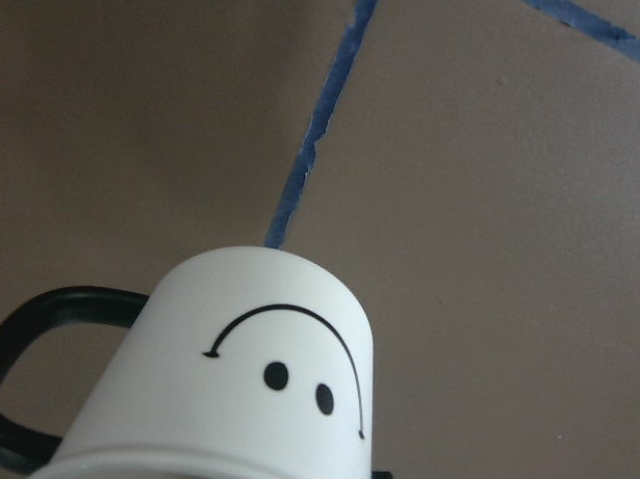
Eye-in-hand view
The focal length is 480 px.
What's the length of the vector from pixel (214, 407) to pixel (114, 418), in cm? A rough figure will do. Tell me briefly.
Best guess: 2 cm.
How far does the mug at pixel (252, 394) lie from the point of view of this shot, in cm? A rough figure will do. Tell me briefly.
I'd say 9 cm.
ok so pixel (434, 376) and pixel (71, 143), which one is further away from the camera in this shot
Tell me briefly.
Pixel (434, 376), it's more distant.
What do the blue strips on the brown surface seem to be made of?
Adhesive tape, likely painter's tape
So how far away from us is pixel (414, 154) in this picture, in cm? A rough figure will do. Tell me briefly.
Roughly 25 cm.
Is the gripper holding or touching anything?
No gripper fingers can be clearly seen, so it isn't possible to tell whether anything is being held.
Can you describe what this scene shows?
A white mug with a dark handle and a simple smiley face, seen upside down, is at the bottom left of the view. Behind it is a plain brownish surface with two strips of blue tape on it.
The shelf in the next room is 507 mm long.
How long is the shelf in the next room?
The shelf in the next room is 507 mm long.
